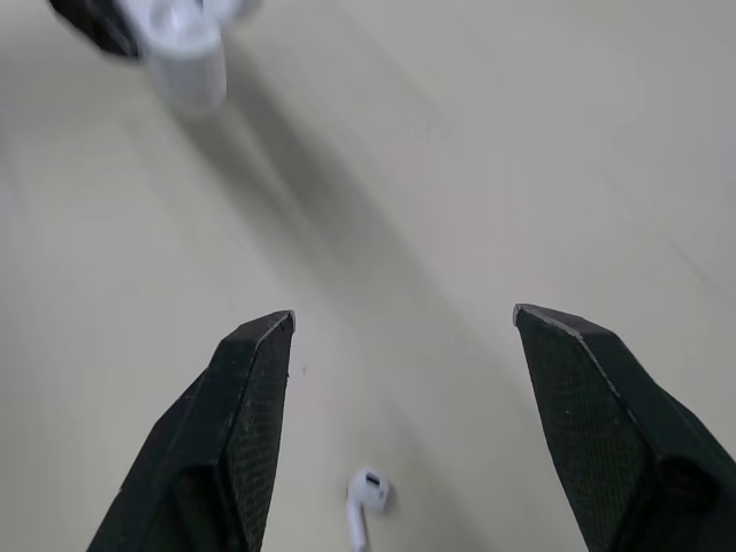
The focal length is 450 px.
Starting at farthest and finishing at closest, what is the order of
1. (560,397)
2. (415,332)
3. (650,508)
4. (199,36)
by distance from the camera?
1. (415,332)
2. (199,36)
3. (560,397)
4. (650,508)

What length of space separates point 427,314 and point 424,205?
0.206 ft

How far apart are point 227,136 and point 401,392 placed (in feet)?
0.59

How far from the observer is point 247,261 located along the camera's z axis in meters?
0.23

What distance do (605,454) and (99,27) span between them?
0.18 m

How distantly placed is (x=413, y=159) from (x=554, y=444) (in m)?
0.20

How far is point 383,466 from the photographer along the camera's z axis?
0.17 m

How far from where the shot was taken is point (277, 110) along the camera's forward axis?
10.76 inches

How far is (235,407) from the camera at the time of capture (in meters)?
0.06

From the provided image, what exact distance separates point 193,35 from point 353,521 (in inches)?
6.78

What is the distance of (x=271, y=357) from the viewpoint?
0.272ft

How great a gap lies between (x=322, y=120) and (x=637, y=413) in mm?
245

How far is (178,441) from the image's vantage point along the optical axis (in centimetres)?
6.1

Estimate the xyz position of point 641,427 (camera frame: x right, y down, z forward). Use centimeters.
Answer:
(3.7, 2.0, 6.0)

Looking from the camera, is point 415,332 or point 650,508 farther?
point 415,332

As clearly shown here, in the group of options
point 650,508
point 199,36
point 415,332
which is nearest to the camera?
point 650,508

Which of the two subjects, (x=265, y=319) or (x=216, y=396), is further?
(x=265, y=319)

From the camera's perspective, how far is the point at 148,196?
0.25 metres

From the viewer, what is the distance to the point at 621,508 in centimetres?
6.4

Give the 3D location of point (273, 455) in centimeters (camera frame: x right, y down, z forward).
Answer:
(-1.8, 3.3, 8.2)

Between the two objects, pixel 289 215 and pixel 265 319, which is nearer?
pixel 265 319

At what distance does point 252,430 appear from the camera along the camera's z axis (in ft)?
0.23

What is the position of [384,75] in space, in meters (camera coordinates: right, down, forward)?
(0.009, -0.128, 0.284)
